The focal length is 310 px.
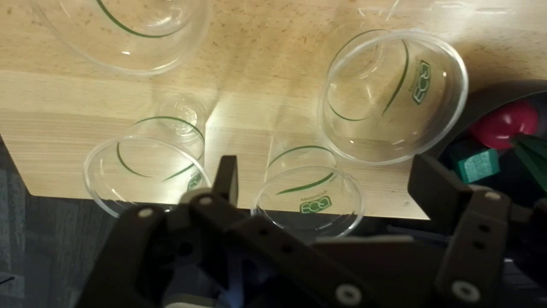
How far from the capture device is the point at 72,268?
5.442 feet

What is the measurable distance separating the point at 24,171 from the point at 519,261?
1.499ft

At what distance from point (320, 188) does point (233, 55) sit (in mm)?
183

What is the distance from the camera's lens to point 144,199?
0.389 meters

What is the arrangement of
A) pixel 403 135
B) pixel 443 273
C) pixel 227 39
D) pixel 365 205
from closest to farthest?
1. pixel 443 273
2. pixel 227 39
3. pixel 403 135
4. pixel 365 205

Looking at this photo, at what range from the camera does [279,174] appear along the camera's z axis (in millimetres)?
363

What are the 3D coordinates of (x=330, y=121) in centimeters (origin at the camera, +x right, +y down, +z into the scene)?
(5.8, -3.5, 32.5)

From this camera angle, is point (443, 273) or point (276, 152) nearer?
point (443, 273)

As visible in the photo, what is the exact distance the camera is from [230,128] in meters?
0.331

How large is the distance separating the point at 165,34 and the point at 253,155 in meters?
0.148

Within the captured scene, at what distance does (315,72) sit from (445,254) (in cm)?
24.2

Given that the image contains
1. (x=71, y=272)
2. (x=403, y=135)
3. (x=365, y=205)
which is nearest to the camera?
(x=403, y=135)

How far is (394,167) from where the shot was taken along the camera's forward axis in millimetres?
357

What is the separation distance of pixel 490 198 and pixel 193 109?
0.877 ft

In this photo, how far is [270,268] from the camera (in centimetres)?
8.0

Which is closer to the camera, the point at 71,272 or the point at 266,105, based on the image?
the point at 266,105

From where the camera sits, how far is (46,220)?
1468mm

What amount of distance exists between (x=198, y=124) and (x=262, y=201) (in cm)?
12.6

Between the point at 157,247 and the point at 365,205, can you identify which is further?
the point at 365,205

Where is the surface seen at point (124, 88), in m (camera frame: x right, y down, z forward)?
(-0.147, -0.065, 0.306)

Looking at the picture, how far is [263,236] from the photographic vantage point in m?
0.088

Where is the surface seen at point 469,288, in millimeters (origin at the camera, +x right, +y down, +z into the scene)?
(42, 29, 68)

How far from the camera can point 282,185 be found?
372mm
